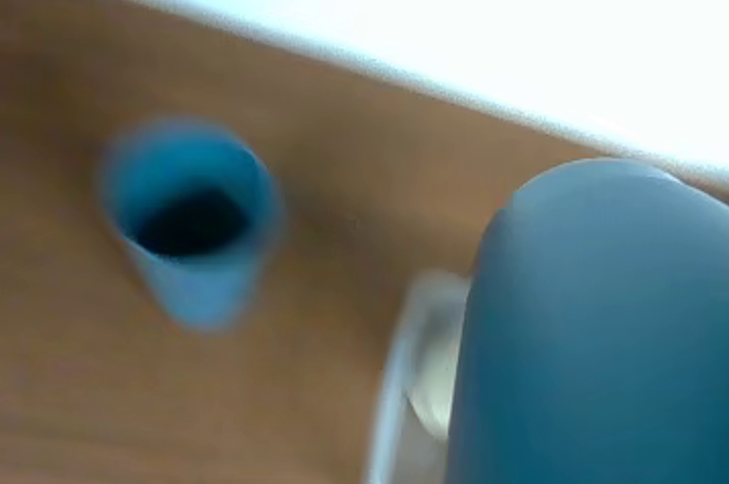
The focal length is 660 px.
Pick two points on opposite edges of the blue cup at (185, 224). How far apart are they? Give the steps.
True size ≈ 9.2 cm
Edge pixels: (130, 257), (269, 175)
Size in pixels = √((269 - 130)² + (257 - 175)²) = 161 px
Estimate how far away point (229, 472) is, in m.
0.501
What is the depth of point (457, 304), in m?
0.506
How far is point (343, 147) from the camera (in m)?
0.609
